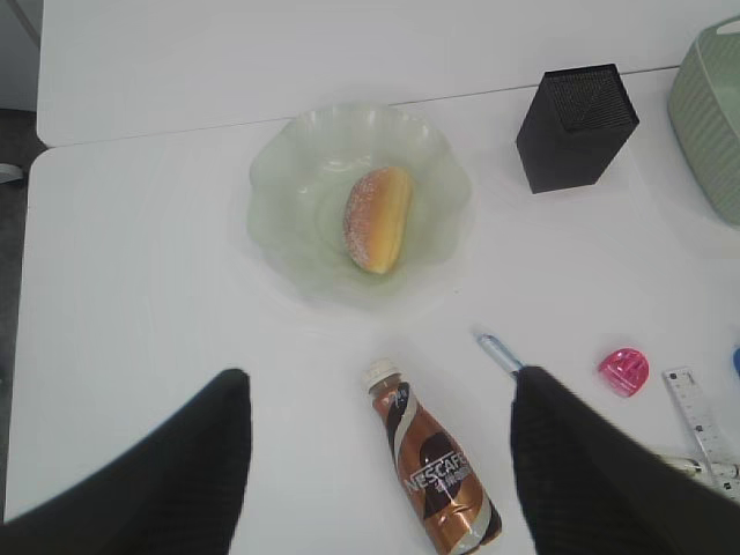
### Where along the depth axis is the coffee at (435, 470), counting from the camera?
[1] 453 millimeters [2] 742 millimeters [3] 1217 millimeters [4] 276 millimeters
1

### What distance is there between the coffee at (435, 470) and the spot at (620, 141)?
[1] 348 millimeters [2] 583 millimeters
1

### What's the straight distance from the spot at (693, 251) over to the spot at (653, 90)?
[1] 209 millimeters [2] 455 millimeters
1

